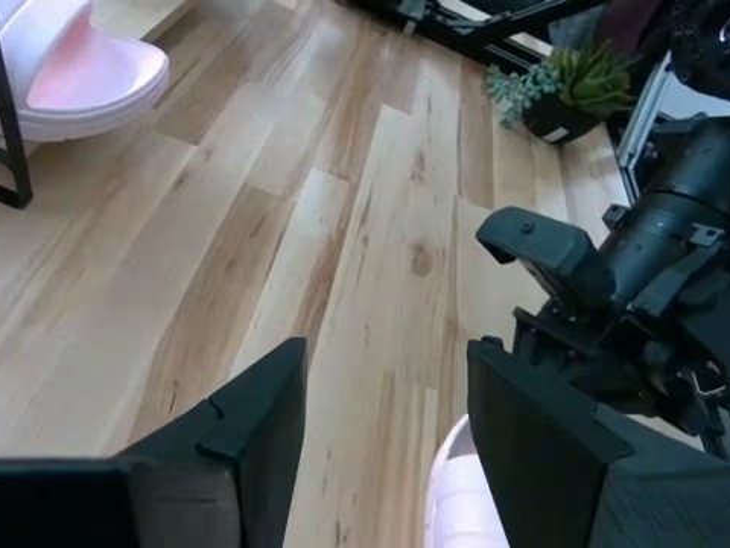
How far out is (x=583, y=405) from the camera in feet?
0.237

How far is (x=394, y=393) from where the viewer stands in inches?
12.75

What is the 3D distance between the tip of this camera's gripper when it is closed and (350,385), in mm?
213

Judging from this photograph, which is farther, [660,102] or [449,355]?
[660,102]

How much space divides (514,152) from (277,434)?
55.4cm

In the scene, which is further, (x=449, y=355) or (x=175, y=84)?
(x=175, y=84)

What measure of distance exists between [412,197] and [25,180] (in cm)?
30.0

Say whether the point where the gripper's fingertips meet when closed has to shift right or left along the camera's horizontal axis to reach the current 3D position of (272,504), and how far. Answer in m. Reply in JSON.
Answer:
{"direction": "left", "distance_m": 0.022}

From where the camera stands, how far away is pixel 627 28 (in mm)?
637

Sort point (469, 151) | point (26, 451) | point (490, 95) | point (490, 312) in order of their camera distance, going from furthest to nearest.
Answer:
point (490, 95), point (469, 151), point (490, 312), point (26, 451)

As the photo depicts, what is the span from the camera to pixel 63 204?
315 mm

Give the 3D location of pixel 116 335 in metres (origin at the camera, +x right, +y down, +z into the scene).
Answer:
(-0.143, 0.036, 0.278)

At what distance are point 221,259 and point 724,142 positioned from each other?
0.293 meters

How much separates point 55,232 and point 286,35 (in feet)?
1.184

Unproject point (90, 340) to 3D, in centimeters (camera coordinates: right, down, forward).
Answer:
(-15.4, 3.7, 27.0)

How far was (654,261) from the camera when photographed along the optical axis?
0.747 feet

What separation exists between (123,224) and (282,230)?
0.110 m

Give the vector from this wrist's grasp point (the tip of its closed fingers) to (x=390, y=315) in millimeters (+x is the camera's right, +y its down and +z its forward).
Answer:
(11, 11, 252)

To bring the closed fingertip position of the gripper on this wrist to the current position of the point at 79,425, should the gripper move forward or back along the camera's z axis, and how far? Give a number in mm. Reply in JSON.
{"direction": "forward", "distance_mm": 134}

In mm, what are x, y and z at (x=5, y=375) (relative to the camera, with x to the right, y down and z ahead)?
(-184, 52, 244)

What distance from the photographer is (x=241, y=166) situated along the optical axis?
39.8cm

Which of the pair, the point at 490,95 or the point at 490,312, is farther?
the point at 490,95

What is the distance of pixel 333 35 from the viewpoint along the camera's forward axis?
1.928 feet

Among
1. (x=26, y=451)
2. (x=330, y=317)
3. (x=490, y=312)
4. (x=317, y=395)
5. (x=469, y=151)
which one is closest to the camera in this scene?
(x=26, y=451)

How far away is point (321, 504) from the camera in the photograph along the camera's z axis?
0.265 meters

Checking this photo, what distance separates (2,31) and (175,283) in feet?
0.530

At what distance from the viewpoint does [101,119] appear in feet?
0.921
